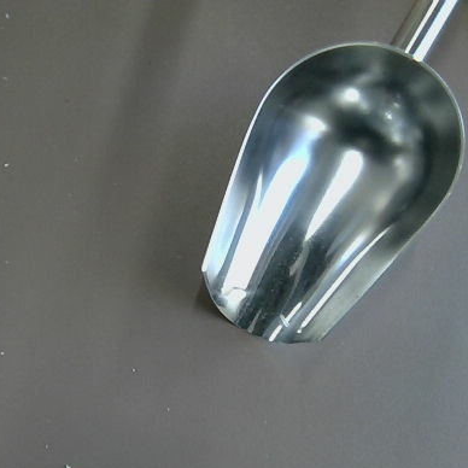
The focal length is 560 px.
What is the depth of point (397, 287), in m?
0.293
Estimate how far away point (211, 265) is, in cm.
27.6
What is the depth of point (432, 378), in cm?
28.5
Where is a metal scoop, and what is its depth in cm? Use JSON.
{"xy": [337, 193], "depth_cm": 27.7}
